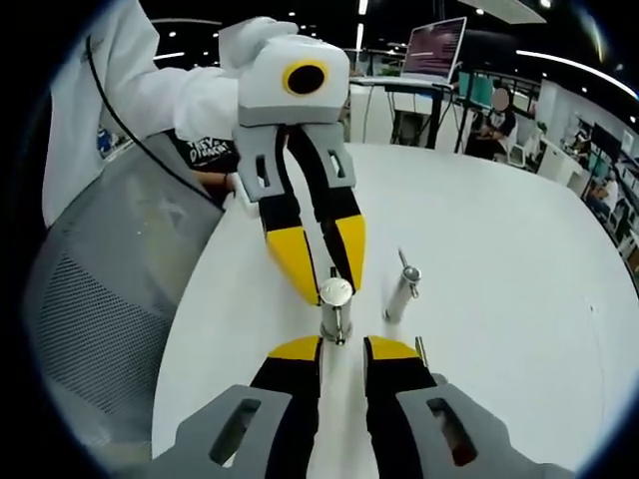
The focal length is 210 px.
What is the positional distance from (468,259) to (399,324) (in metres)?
0.126

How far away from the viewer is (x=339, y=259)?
0.444 feet

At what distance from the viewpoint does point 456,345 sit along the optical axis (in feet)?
0.487

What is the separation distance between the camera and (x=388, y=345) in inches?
3.67

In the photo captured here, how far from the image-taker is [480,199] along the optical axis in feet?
1.014

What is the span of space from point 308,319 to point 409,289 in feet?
0.303

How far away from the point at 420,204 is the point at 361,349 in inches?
8.91

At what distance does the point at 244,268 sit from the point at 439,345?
21.0 cm

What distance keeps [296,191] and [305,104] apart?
0.672 ft

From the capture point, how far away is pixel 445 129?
1523 mm

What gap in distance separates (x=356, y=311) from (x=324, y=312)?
59mm

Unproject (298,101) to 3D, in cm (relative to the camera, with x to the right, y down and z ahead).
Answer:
(-2.3, -9.4, 11.4)

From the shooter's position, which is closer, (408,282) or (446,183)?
(408,282)

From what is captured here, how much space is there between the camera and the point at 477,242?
235 millimetres

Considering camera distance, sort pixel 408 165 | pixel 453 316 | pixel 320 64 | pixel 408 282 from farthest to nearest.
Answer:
pixel 408 165, pixel 453 316, pixel 408 282, pixel 320 64

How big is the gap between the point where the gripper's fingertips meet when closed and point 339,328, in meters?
0.010

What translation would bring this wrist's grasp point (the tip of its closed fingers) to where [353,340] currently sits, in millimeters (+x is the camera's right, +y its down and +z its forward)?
(13, 18, 36)

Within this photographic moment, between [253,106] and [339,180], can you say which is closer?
[253,106]

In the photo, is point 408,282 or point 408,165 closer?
point 408,282

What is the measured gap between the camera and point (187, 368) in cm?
13.3

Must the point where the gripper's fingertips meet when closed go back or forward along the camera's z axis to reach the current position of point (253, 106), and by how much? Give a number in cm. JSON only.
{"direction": "back", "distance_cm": 1.8}

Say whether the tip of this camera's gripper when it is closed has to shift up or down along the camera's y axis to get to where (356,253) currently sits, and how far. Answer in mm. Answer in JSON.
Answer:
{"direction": "up", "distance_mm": 56}

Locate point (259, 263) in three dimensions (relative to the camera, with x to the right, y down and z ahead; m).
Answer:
(-0.081, 0.022, 0.220)

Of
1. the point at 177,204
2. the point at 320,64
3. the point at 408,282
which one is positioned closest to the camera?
the point at 320,64

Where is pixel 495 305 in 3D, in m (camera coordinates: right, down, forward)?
(0.174, 0.066, 0.170)

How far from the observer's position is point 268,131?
0.130 m

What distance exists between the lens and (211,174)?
2.269 ft
